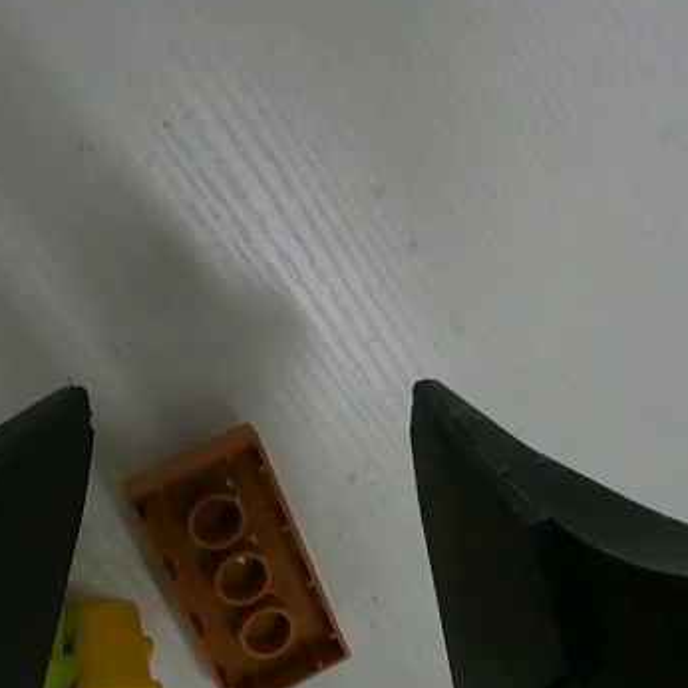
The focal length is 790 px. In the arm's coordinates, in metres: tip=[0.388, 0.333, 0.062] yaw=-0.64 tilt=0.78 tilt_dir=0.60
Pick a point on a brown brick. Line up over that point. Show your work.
Brown brick: at (239, 569)
Spot straight below the gripper: (214, 366)
Offset right in the picture ≈ 0.003 m
Offset up in the picture ≈ -0.046 m
Picture right, in the arm's axes = (cos(yaw), sin(yaw)) = (cos(-0.64), sin(-0.64)) = (0.802, -0.597)
Picture up, in the arm's axes = (-sin(yaw), cos(yaw)) = (0.597, 0.802)
Move = offset right · picture right + offset up · picture up = 0.003 · (0.802, -0.597) + (-0.046) · (0.597, 0.802) = (-0.025, -0.039) m
Target = tip + move = (0.388, 0.333) + (-0.025, -0.039) = (0.363, 0.294) m
Distance to move = √((-0.025)² + (-0.039)²) = 0.046 m
Lined up before the move (within 0.02 m)? 0.046 ≥ 0.02, so no
